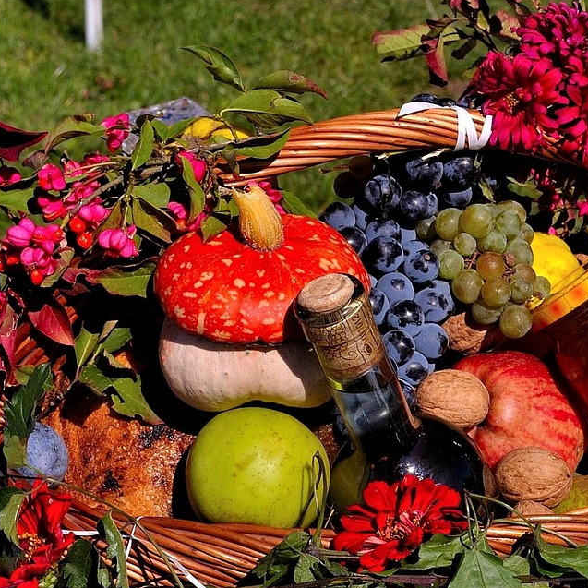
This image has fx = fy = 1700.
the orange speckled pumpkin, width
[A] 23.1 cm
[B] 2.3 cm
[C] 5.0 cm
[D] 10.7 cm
D
